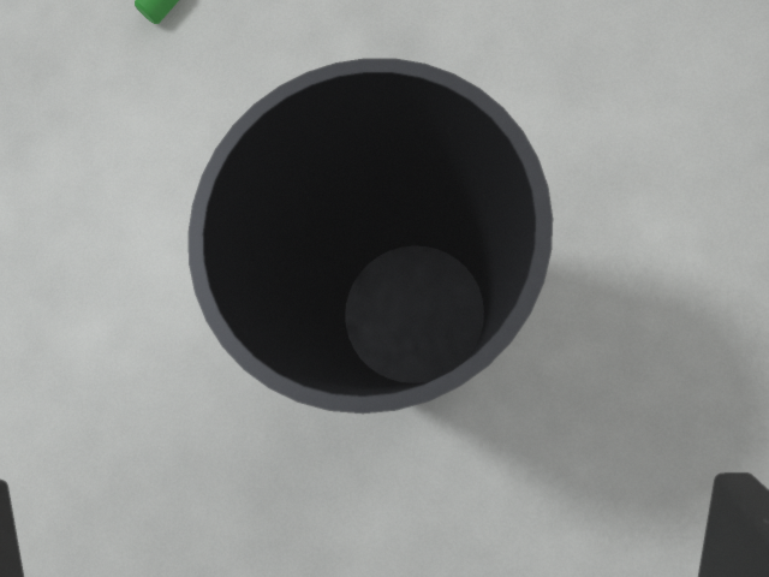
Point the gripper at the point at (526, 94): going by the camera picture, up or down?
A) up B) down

A) up

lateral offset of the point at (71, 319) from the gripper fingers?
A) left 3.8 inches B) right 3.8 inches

A) left 3.8 inches

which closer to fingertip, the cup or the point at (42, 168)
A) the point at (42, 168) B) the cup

B) the cup

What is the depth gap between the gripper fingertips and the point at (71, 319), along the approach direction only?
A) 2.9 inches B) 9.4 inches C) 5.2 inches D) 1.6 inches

C) 5.2 inches

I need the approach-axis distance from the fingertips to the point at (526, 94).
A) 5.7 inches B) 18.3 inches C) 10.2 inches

A) 5.7 inches

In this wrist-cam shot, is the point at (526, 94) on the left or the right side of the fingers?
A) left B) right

B) right

